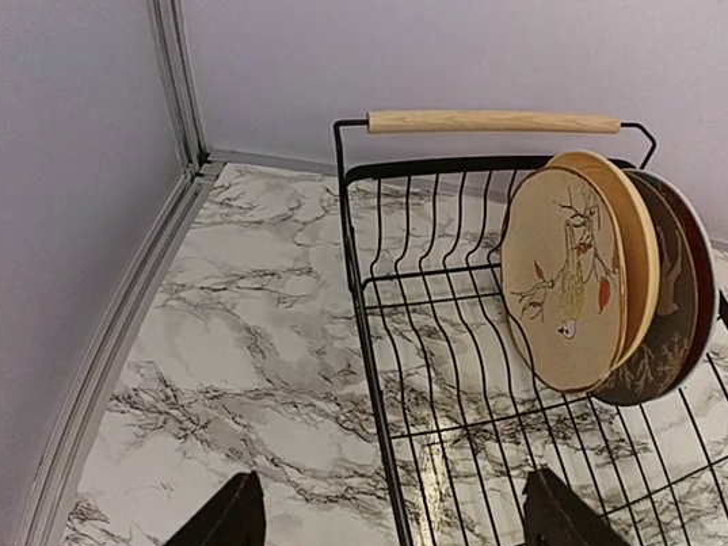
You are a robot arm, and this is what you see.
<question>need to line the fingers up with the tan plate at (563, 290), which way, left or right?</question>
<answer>right</answer>
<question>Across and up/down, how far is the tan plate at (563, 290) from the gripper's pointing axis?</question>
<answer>right 0.15m, then down 0.10m</answer>
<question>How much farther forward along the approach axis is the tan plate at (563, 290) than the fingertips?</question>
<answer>approx. 0.28m</answer>
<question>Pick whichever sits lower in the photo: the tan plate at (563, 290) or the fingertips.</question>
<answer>the fingertips</answer>
